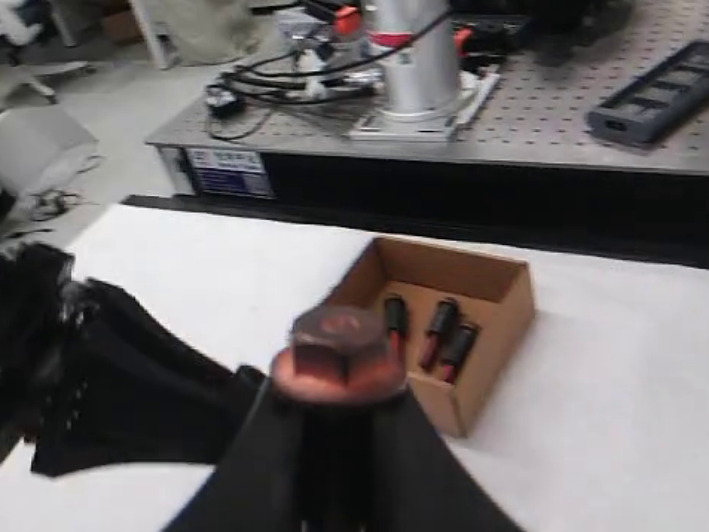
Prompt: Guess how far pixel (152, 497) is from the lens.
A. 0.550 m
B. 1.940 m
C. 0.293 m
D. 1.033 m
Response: A

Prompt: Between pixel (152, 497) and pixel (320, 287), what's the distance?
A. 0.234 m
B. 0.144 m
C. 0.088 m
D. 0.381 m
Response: A

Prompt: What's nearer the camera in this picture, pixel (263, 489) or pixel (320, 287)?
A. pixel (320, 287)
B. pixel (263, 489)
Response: B

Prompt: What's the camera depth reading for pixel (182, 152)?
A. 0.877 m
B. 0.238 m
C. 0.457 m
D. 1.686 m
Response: A

